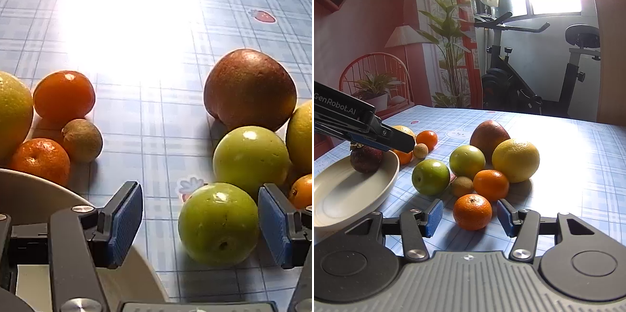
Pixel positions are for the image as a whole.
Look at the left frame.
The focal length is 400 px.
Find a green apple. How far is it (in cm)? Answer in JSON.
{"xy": [219, 231], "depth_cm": 19.6}
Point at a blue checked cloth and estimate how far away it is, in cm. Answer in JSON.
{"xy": [127, 33], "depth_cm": 35.9}
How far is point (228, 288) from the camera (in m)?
0.207
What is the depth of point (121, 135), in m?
0.272
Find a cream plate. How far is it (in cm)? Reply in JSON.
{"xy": [29, 194], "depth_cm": 19.9}
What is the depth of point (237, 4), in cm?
44.4
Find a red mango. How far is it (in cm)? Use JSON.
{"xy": [248, 88], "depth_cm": 26.2}
